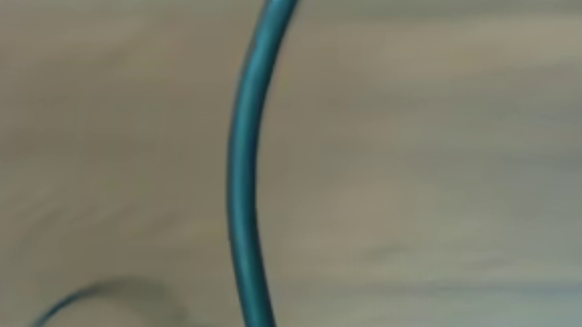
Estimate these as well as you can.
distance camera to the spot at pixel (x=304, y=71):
59.5 centimetres
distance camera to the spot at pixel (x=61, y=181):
59.7 centimetres
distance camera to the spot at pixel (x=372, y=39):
59.7 centimetres
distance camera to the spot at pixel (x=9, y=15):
82.1 centimetres
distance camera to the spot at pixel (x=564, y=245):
41.0 centimetres
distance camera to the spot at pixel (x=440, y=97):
52.6 centimetres
